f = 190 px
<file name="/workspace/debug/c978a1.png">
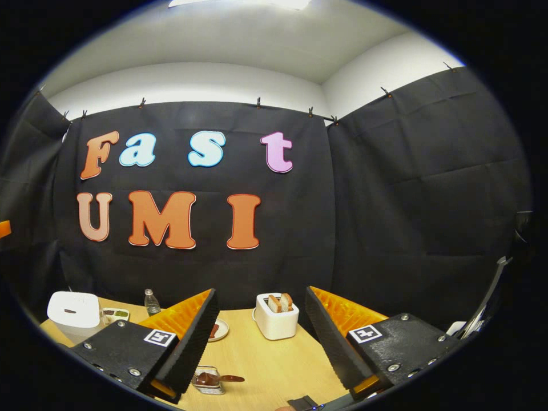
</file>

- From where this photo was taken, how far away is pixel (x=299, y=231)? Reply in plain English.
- That's 99.7 cm.
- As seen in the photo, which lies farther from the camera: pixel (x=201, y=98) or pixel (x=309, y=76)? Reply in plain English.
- That would be pixel (x=309, y=76).
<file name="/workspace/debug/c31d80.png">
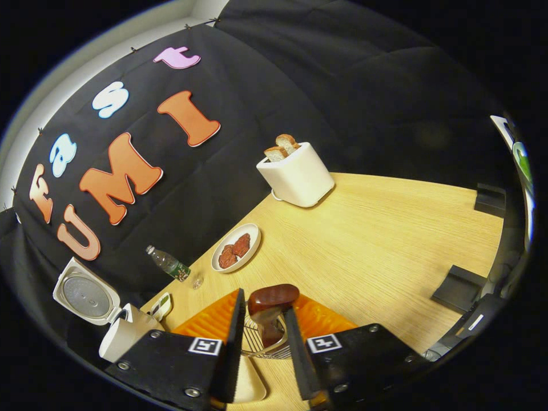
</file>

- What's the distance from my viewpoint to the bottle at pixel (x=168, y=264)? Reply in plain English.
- I'd say 47.1 cm.
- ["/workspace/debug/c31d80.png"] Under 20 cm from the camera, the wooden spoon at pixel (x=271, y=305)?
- yep
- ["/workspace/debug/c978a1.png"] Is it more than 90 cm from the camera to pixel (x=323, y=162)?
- yep
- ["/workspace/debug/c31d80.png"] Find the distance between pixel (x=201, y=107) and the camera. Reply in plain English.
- Estimated at 62.6 cm.
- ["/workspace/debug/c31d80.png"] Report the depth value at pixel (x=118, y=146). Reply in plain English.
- About 51.8 cm from the camera.
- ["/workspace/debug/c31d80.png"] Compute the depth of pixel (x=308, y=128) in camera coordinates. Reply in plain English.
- 83.4 cm or so.
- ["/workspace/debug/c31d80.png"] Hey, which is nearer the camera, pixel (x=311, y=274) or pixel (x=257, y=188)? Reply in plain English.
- Pixel (x=311, y=274), I think.
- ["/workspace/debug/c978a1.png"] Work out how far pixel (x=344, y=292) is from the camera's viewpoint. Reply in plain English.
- I'd say 89.0 cm.
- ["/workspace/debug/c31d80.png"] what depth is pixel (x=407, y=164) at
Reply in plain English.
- 64.1 cm from the camera.
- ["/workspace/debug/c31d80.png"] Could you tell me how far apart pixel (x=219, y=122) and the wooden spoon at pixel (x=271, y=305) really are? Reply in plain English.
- About 77.0 cm, straight-line.
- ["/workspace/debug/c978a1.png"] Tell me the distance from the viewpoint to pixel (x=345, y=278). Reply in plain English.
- Depth: 91.4 cm.
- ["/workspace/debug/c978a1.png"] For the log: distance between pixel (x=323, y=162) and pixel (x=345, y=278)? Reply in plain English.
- ~81.1 cm
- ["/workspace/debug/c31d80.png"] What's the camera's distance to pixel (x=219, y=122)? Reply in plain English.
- Maybe 67.3 cm.
